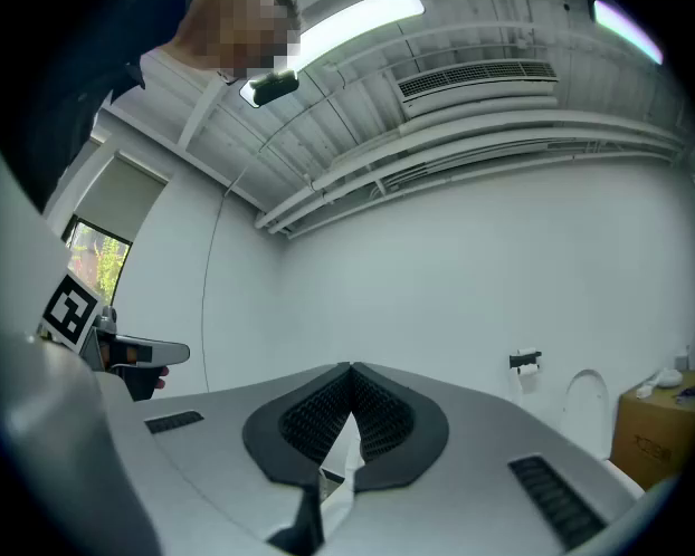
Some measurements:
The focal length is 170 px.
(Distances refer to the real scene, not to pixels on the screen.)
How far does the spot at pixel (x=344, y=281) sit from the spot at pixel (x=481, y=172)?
They're about 151cm apart.
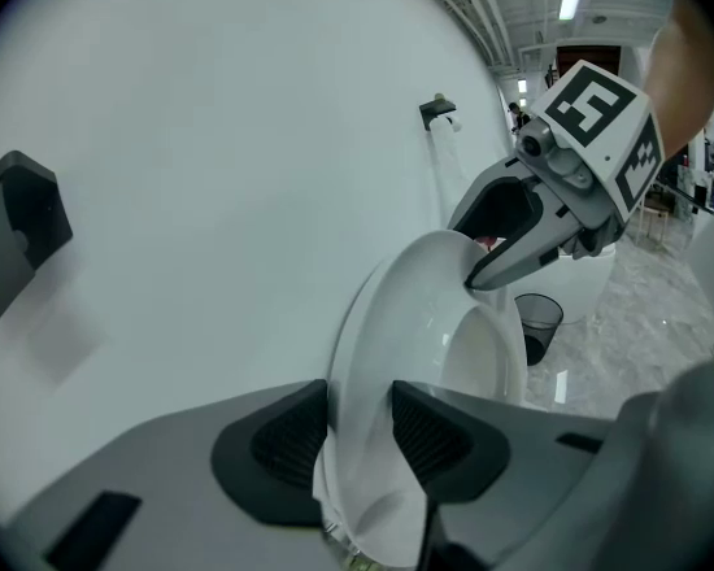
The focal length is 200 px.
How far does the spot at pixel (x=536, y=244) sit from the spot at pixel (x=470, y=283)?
They're about 6cm apart.
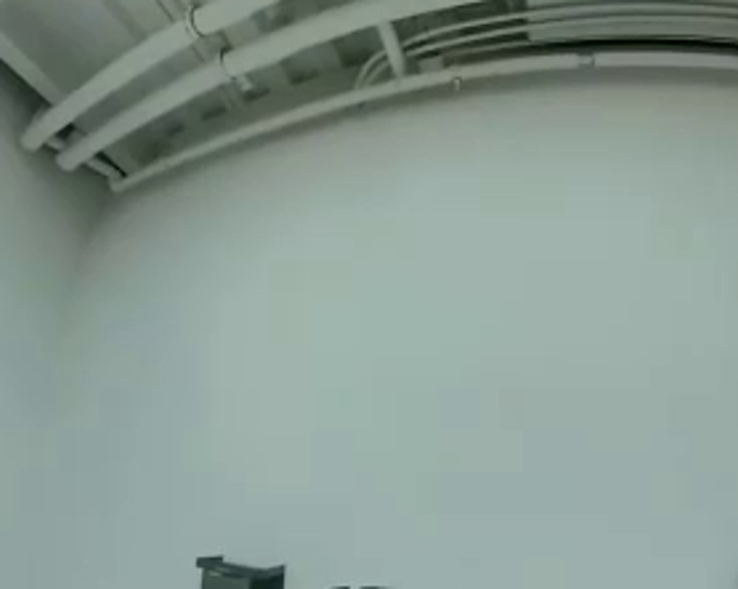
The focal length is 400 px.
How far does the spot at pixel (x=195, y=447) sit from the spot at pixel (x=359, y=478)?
They're about 48cm apart.
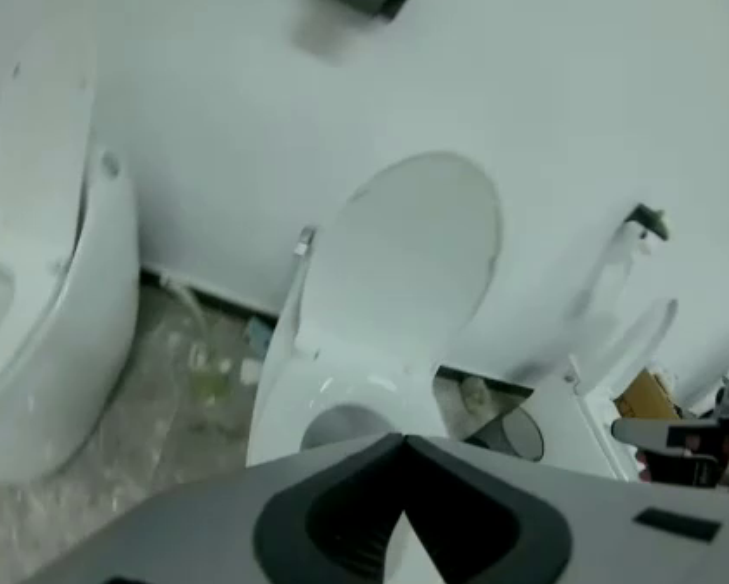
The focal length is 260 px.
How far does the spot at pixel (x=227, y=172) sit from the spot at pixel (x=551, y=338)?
They're about 142cm apart.
